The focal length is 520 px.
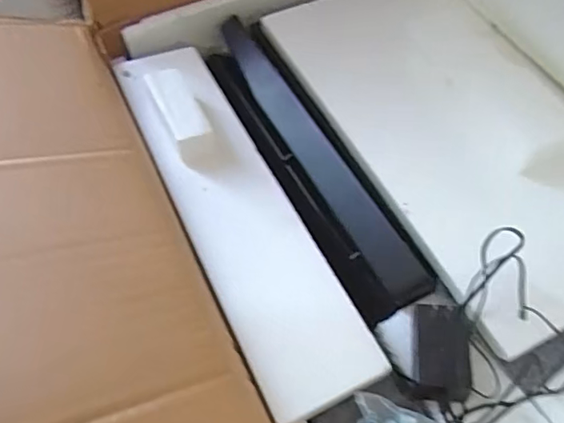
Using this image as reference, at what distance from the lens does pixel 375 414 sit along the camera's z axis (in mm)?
413

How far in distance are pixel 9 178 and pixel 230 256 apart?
0.205 meters

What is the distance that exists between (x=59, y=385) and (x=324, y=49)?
51.5 centimetres

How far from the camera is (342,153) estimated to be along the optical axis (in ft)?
1.907

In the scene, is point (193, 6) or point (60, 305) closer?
point (60, 305)

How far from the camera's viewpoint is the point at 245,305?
1.553 ft

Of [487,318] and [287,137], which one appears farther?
[287,137]

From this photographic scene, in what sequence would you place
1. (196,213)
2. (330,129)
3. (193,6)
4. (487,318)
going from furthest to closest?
(193,6) > (330,129) > (196,213) > (487,318)

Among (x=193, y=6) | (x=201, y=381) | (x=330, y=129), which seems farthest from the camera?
(x=193, y=6)

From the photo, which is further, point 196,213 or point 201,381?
point 196,213

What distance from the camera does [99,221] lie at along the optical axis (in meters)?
0.459

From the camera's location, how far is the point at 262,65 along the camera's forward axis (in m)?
0.680

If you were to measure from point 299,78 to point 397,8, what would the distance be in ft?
0.553

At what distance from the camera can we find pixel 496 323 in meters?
0.454

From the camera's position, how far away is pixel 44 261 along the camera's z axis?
42.3 centimetres

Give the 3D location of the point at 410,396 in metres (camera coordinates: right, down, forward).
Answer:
(0.113, 0.162, 0.444)

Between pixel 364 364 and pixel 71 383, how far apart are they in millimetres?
226

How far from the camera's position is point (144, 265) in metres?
0.443

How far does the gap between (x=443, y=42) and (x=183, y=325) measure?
463 millimetres

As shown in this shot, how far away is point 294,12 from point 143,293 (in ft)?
1.544

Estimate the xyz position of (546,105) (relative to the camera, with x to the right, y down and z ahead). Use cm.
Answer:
(29.3, -11.7, 55.4)

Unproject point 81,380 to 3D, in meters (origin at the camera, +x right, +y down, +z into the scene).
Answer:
(-0.137, 0.116, 0.366)

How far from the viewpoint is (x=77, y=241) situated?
0.441 m
